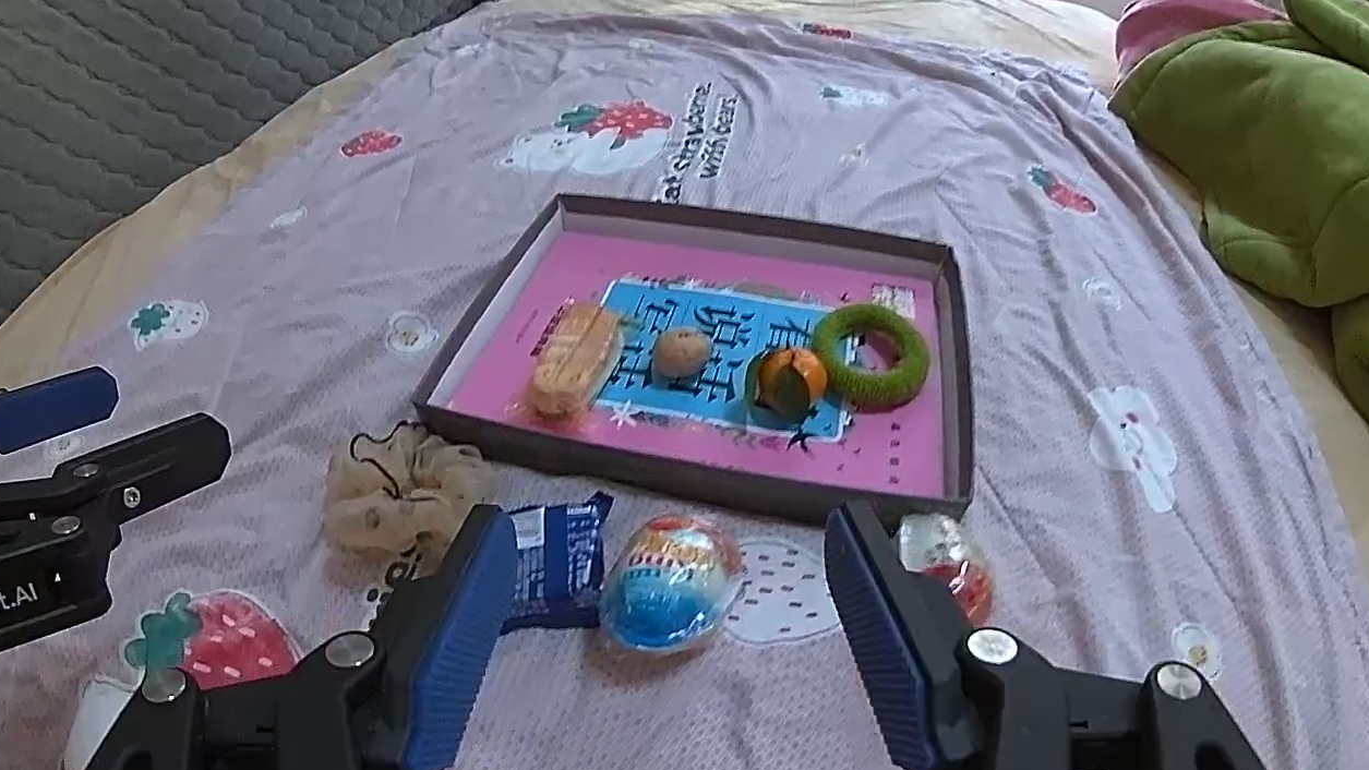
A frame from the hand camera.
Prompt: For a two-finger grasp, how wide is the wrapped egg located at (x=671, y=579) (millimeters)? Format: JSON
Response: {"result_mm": 46}

